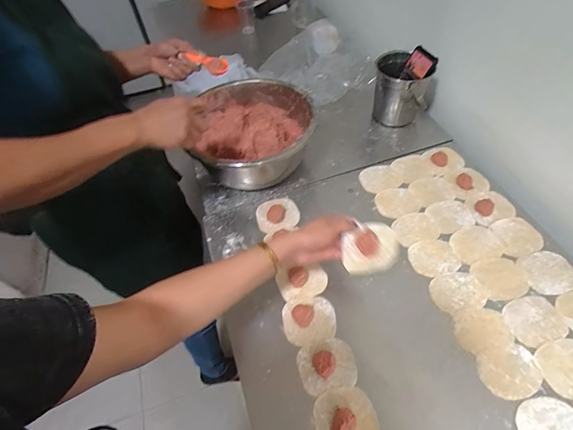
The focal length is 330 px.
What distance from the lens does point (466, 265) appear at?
1.922 feet

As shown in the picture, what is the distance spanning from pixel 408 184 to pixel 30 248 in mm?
801

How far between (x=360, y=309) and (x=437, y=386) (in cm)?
15.1

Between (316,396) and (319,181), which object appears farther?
(319,181)

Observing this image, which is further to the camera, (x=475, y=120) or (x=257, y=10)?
(x=257, y=10)

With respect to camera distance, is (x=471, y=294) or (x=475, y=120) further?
(x=475, y=120)

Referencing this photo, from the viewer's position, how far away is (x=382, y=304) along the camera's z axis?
0.557 m

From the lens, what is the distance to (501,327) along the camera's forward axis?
521 mm

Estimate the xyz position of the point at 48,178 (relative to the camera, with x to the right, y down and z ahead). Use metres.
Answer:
(-0.290, -0.044, 0.404)

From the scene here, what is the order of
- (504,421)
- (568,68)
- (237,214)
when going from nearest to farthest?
(504,421) → (237,214) → (568,68)

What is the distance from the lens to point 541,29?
0.832 metres

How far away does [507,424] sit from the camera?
1.466 ft

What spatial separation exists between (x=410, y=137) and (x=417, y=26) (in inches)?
14.48

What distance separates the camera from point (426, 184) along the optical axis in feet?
2.301

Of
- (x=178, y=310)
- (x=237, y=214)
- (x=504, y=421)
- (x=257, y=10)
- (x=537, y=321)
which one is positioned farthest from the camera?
(x=257, y=10)

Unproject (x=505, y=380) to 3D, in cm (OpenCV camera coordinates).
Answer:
(31.4, 23.7, 47.7)

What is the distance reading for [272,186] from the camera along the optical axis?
0.719 meters

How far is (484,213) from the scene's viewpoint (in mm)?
643

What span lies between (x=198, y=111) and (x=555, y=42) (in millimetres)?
916

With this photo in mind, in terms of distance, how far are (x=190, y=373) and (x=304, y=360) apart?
841 millimetres

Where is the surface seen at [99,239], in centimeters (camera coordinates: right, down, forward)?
(-40.6, 5.4, 71.8)

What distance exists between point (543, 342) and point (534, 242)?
0.185 metres

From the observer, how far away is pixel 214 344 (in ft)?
3.291
